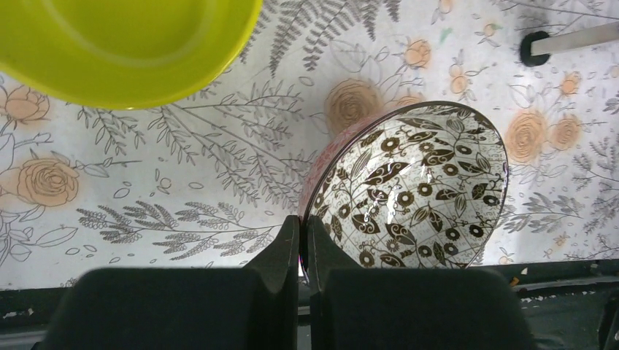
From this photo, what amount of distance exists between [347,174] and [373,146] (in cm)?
2.2

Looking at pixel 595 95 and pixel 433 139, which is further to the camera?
pixel 595 95

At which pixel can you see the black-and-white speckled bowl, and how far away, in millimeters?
(409, 189), 192 millimeters

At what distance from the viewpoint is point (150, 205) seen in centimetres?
17.9

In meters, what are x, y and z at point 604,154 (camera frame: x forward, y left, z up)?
(0.270, -0.255, 0.021)

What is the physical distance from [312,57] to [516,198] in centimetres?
20.1

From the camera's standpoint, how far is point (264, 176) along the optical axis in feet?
0.634

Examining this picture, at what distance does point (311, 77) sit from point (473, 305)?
0.569ft

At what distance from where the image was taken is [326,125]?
0.197 metres

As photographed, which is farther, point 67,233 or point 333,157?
point 67,233

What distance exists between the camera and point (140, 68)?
0.512ft

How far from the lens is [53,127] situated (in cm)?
15.8

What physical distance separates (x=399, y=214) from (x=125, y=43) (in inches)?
6.97

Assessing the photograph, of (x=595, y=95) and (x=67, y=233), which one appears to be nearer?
(x=67, y=233)

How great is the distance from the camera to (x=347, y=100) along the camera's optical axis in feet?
0.646

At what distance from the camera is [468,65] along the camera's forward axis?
215 mm

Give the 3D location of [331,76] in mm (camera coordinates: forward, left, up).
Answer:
(191, -12, 62)

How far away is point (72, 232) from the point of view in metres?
0.171
